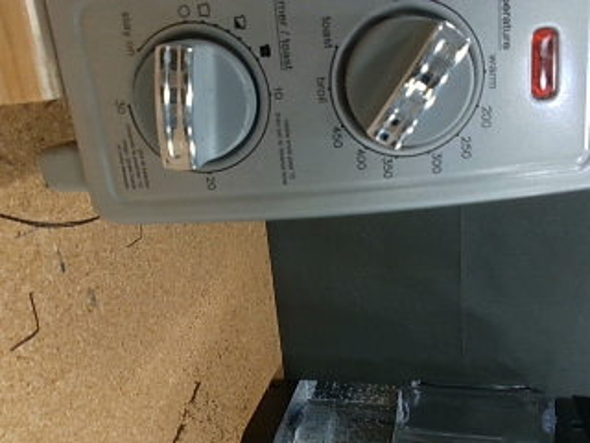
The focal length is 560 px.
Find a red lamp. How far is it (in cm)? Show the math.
Pixel: (546, 65)
Endpoints: (544, 28), (544, 98)
Span in the image = 98 − 28 = 70 px
True span ≈ 1.9 cm
Depth = focal length × true span ÷ span in the image = 560 × 1.9 ÷ 70 = 15.2 cm
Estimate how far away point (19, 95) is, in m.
0.18
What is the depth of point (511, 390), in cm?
57.1
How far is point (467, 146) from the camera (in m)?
0.16
